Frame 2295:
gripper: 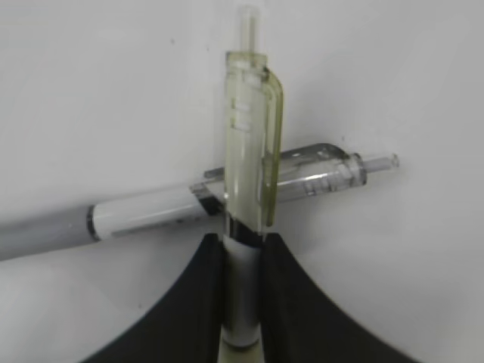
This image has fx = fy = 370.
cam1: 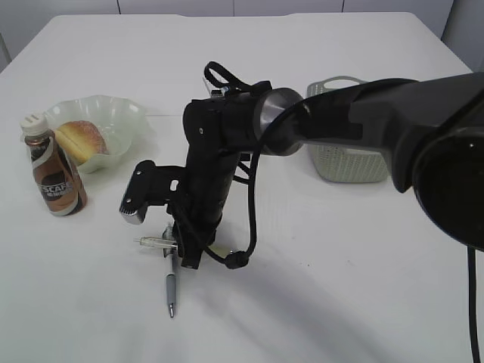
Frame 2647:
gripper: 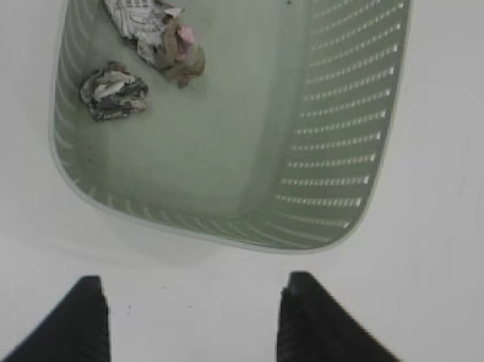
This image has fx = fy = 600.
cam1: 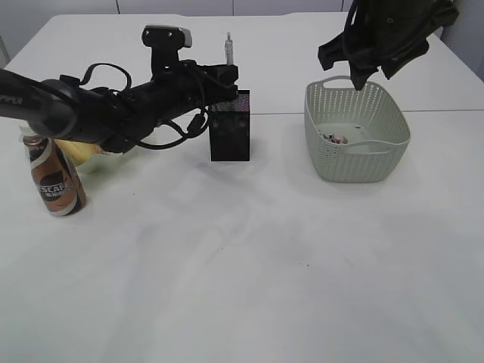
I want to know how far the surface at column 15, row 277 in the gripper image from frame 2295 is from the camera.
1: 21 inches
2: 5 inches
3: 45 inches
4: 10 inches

2

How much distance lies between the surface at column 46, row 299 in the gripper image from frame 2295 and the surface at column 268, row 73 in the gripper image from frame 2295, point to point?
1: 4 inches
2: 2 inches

1

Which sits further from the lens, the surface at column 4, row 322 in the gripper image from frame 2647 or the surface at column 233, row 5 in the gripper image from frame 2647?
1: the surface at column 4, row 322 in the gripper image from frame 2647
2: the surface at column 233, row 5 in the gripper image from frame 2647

2

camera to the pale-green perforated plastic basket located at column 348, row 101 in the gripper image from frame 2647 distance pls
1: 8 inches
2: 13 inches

2

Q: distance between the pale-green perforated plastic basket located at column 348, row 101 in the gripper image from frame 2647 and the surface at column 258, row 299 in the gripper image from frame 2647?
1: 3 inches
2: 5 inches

2

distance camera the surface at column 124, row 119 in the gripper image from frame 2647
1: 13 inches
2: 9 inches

1

